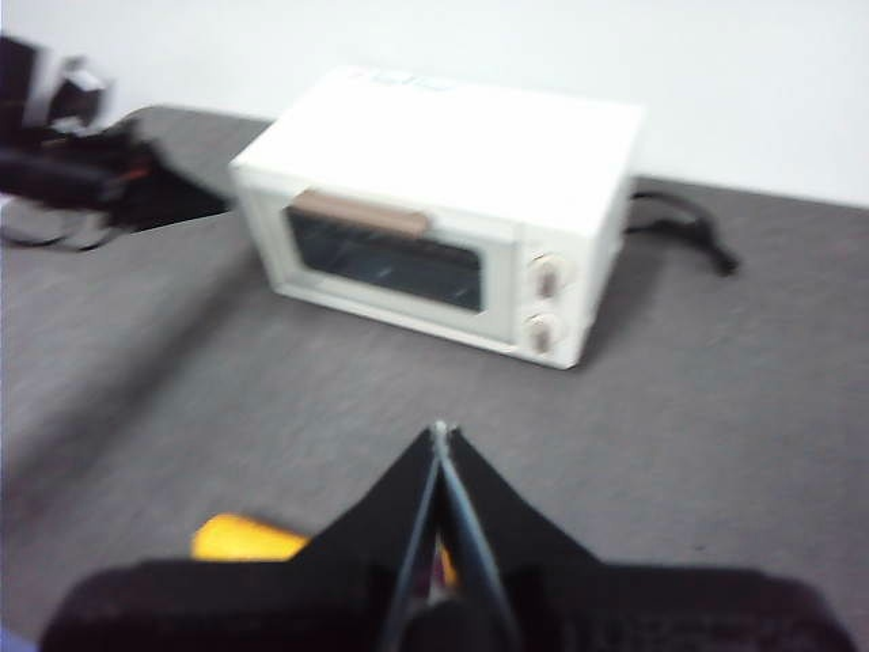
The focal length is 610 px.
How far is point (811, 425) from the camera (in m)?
0.60
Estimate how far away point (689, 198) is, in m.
0.85
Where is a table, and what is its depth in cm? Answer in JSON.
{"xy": [706, 409], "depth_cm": 61.8}
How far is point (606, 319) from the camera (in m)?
0.71
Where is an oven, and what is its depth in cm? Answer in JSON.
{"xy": [448, 219], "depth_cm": 54.7}
